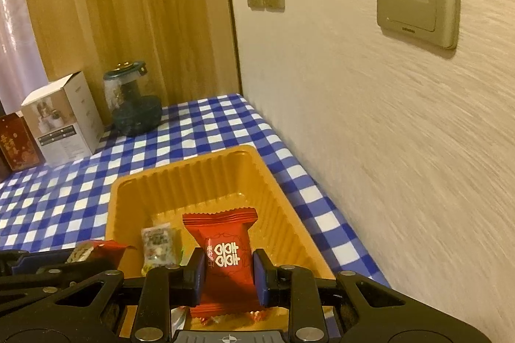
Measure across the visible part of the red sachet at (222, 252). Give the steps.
Actual size ≈ 5.5 cm
Endpoints: (219, 212), (228, 314)
Size in pixels = √((228 − 219)² + (314 − 212)²) = 102 px
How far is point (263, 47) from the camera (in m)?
0.49
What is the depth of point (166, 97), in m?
0.70
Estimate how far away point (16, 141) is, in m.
0.55
